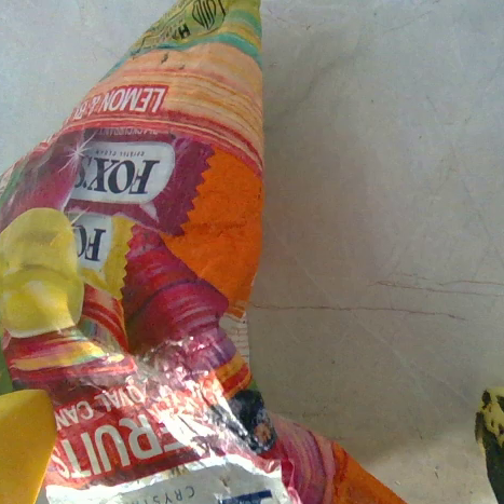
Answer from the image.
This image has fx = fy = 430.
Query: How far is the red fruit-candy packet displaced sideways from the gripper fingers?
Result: About 25 millimeters left, I think.
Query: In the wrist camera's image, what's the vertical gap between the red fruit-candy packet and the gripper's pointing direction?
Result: Shift 43 millimeters up to line up.
